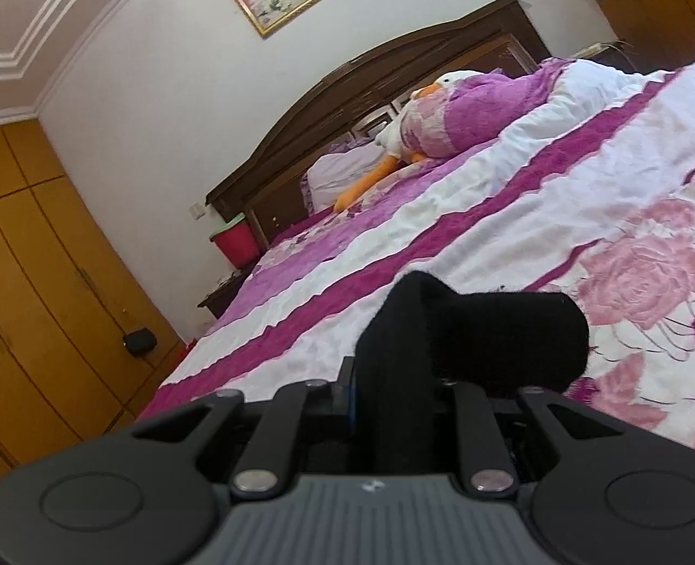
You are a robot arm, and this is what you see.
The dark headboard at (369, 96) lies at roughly 197 centimetres from the camera.
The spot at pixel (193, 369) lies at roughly 104 centimetres from the camera.
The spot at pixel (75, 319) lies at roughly 203 centimetres from the camera.
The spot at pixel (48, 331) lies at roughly 181 centimetres from the camera.
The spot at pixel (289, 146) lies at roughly 211 centimetres from the camera.
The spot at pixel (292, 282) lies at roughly 117 centimetres from the camera.
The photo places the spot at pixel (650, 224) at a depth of 29 centimetres.
